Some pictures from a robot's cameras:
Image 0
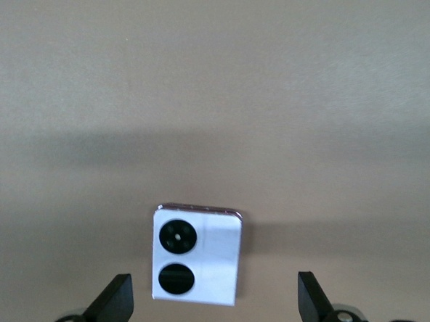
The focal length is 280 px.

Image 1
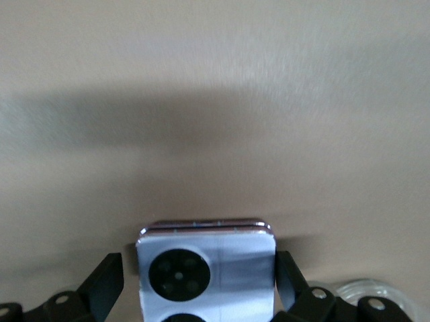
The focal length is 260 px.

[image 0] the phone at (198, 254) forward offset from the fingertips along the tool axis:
0.065 meters
